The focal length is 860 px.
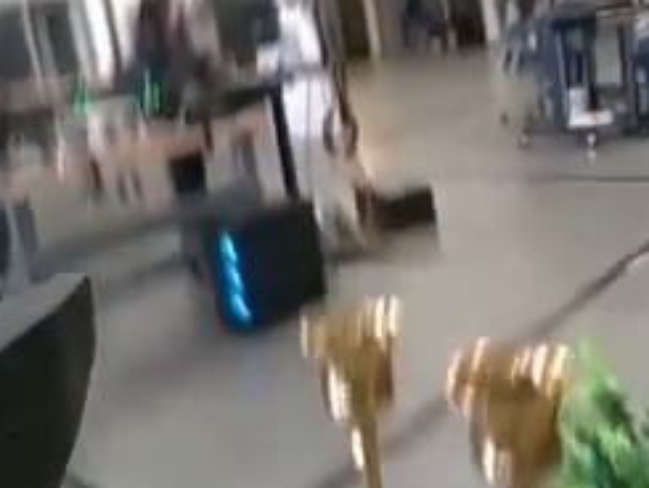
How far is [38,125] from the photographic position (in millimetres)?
3562

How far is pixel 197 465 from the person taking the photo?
2717 mm

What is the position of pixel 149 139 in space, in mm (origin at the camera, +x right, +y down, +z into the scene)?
(-754, -455, 3689)

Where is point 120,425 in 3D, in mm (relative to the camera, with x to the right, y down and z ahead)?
(-712, 630, 3047)

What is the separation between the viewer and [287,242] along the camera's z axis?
3.530 m

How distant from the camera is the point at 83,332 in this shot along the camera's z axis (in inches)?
3.89

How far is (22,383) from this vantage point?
0.278 feet

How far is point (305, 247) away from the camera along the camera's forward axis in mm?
3574

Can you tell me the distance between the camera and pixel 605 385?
550 millimetres

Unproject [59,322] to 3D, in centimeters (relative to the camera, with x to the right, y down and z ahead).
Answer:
(-2.8, 0.8, 9.3)

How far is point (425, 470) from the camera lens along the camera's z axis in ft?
8.109

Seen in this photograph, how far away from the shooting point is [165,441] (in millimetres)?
2899
